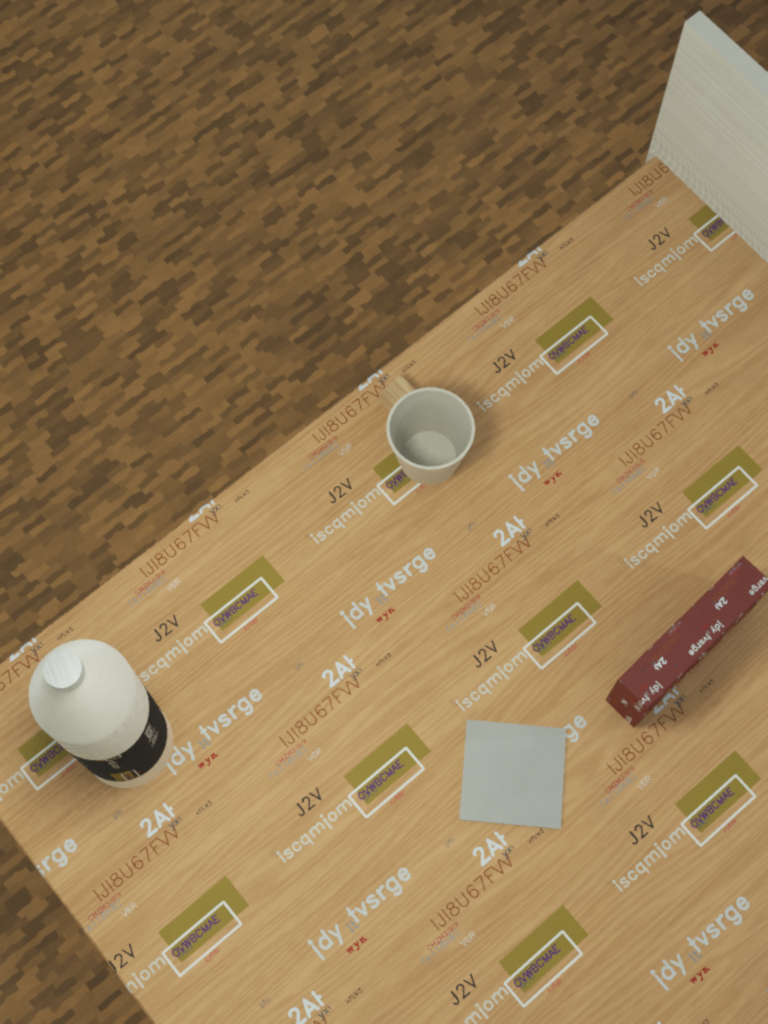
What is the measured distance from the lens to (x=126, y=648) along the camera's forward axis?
1.525m

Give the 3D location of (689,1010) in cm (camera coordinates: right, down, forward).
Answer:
(28.0, 45.7, 140.9)

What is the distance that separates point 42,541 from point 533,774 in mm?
1295

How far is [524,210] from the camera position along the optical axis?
273.8 cm

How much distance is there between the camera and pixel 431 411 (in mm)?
1561

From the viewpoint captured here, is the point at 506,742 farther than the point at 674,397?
No

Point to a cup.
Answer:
(430,433)

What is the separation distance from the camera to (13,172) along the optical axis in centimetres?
277.2

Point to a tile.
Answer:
(513,774)

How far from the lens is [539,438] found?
1.595m

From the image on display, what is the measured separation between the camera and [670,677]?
141.6 centimetres

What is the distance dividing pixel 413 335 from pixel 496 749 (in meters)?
1.292

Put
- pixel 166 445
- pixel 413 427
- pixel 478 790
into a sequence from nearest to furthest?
pixel 478 790 < pixel 413 427 < pixel 166 445

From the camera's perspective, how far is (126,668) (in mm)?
1274

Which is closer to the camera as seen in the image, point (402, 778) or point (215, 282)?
point (402, 778)

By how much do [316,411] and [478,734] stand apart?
120.6cm

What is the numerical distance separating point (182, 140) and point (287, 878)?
170.8cm

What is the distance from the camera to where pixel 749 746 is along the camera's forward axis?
1.488 meters

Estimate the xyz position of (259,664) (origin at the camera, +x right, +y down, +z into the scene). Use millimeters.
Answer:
(-123, 151, 1518)
